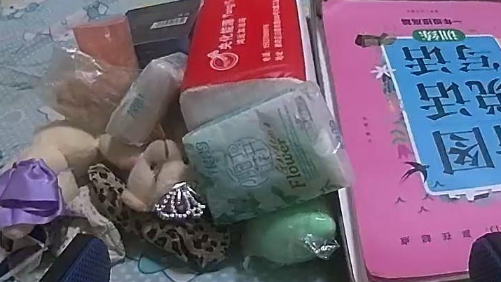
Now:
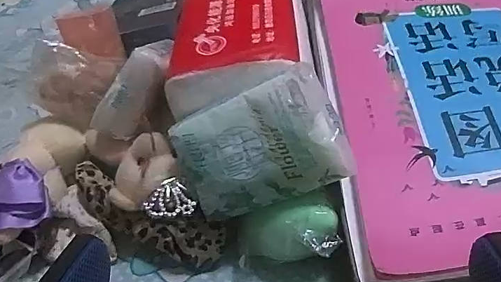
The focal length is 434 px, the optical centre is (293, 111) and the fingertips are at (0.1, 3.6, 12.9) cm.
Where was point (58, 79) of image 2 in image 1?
[75, 85]
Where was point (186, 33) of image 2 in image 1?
[200, 48]
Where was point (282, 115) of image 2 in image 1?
[289, 129]
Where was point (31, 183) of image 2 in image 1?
[46, 182]
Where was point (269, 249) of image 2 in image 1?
[271, 252]
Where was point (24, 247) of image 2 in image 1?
[36, 243]
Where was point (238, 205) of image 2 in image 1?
[244, 210]
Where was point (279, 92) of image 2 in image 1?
[287, 108]
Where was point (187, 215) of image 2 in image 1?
[196, 218]
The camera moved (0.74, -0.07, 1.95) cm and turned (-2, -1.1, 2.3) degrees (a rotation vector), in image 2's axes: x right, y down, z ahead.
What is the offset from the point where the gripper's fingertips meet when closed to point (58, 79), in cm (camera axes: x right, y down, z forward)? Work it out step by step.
Match in image 1: (75, 85)
Lens distortion: too large to triangulate
Depth ≈ 24.9 cm
Right of the camera ≈ -15.1 cm
Down from the camera ≈ -2.0 cm
From the fingertips = (right, down, depth) - fingertips = (-15.1, -2.0, 24.9) - (0.1, 3.6, 12.9) = (-15.2, -5.6, 12.0) cm
Would the fingertips close on that exact spot? no
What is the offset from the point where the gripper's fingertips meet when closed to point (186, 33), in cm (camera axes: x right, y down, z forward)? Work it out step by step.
Match in image 1: (200, 48)
Lens distortion: too large to triangulate
Depth ≈ 23.8 cm
Right of the camera ≈ -6.0 cm
Down from the camera ≈ -4.4 cm
From the fingertips = (right, down, depth) - fingertips = (-6.0, -4.4, 23.8) - (0.1, 3.6, 12.9) = (-6.1, -8.0, 10.9) cm
Would the fingertips close on that exact spot? no
